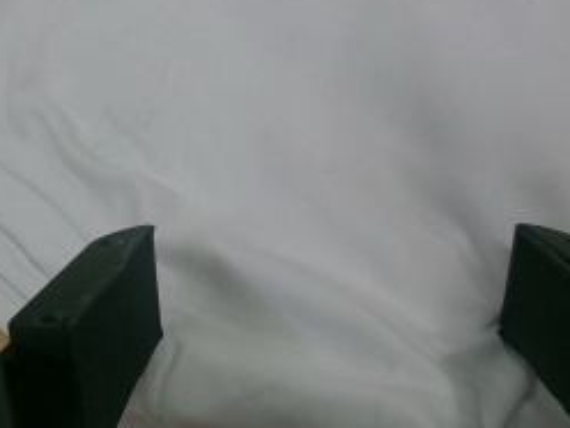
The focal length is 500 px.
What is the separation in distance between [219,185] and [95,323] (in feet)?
0.174

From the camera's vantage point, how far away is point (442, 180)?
0.343 feet

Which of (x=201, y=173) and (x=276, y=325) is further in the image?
(x=201, y=173)

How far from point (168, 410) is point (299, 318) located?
0.028 m

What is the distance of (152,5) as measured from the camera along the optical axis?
0.556 ft

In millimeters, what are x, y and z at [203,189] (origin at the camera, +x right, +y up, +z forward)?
(-19, 5, 115)

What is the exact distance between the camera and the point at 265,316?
9.5 centimetres

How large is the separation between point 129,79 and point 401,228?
3.88 inches

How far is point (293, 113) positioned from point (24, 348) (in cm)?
8.5

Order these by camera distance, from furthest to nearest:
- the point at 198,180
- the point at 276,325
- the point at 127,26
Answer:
the point at 127,26 → the point at 198,180 → the point at 276,325

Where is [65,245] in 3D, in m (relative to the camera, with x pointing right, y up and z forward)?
(-0.048, -0.007, 0.110)

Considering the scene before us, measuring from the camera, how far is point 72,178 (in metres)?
0.127

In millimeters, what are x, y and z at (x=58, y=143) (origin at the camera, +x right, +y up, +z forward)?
(-61, 19, 136)

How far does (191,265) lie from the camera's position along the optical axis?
3.98 inches

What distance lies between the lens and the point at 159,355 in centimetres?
9.1

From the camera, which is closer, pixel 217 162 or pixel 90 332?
pixel 90 332

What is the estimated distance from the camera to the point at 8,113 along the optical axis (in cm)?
15.1

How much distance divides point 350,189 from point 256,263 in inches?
1.06

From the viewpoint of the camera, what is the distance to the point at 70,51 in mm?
167

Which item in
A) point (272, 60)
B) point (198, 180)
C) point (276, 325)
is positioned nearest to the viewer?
point (276, 325)

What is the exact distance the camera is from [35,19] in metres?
0.175

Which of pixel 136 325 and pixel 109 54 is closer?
pixel 136 325

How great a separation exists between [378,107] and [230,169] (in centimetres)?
3.9
